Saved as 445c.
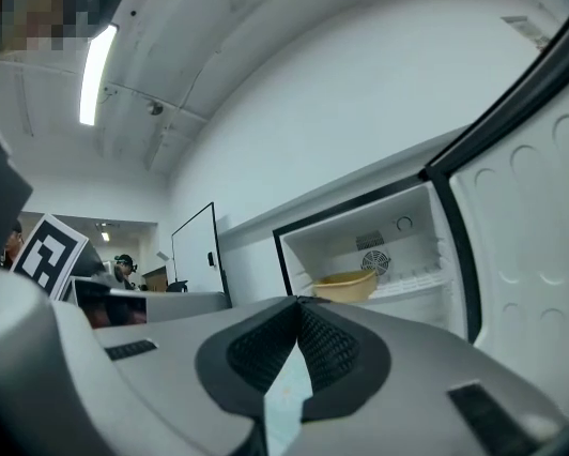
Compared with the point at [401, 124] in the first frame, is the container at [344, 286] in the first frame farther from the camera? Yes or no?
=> no
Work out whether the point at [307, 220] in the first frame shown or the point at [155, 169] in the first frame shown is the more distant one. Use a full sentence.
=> It would be the point at [155, 169] in the first frame shown.
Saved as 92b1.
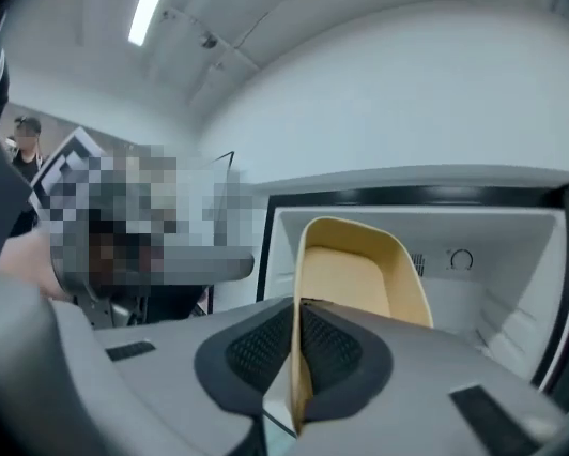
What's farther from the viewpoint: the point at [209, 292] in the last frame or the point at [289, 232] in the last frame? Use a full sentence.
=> The point at [209, 292] in the last frame lies farther out.
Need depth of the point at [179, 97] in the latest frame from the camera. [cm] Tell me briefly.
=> 224.2 cm.
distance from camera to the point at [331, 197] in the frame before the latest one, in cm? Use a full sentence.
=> The camera is 97.7 cm from the point at [331, 197] in the frame before the latest one.
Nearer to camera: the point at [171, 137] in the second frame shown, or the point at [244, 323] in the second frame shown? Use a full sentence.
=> The point at [244, 323] in the second frame shown is closer.
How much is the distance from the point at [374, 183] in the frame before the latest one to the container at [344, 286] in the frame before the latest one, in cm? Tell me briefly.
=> Somewhere around 70.2 cm.
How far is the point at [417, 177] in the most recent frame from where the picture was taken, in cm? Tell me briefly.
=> Around 54.7 cm.
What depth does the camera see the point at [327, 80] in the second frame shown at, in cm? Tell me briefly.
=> Approximately 80.3 cm.
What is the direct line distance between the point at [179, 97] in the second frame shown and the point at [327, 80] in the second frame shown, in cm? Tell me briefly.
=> That's roughly 308.4 cm.
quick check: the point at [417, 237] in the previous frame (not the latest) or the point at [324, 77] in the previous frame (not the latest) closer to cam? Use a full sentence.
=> The point at [417, 237] in the previous frame (not the latest) is the nearer one.
